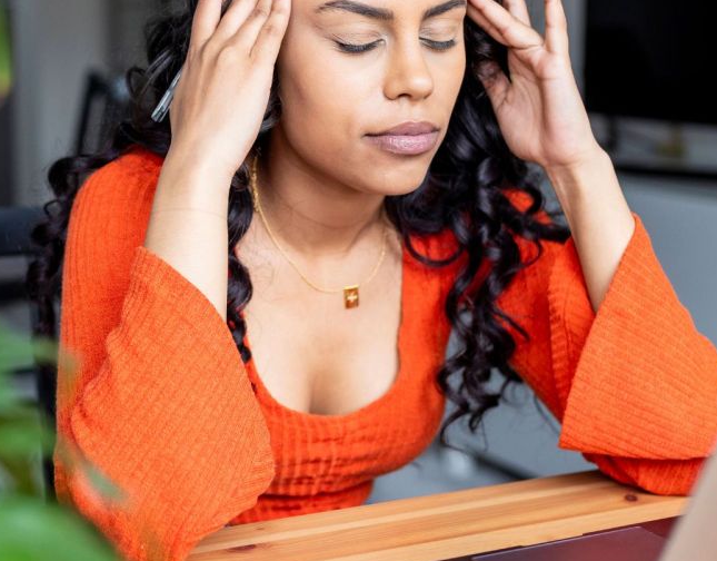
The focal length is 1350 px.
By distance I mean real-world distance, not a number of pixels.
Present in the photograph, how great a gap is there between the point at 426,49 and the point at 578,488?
0.42 m

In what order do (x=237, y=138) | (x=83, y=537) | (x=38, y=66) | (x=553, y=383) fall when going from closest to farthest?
(x=83, y=537), (x=237, y=138), (x=553, y=383), (x=38, y=66)

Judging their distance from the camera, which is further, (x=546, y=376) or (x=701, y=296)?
(x=701, y=296)

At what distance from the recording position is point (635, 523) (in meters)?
1.08

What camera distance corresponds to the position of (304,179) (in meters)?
1.40

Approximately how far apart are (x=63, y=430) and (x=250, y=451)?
0.49 feet

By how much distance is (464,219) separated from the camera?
1.46 meters

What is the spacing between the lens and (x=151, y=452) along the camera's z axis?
3.37 feet

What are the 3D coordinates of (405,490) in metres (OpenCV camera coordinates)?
(0.11, 0.50, 3.23)

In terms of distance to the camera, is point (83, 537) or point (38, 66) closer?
point (83, 537)

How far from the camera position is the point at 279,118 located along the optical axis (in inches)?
54.1

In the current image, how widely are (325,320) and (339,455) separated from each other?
158 mm

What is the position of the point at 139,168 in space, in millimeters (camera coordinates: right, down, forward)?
(-217, -110, 1332)

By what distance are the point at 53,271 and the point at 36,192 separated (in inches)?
7.1

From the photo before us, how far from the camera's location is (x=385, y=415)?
1.34 metres

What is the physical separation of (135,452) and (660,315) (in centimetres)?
51

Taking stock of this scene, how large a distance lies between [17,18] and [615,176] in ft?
16.9

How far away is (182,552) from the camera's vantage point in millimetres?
961

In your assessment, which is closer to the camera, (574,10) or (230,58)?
(230,58)

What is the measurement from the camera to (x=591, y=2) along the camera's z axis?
3139 mm

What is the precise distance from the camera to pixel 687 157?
3046mm

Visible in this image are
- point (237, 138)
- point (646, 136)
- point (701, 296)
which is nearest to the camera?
point (237, 138)

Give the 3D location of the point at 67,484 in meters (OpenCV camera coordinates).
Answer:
(-0.22, 0.15, 1.02)
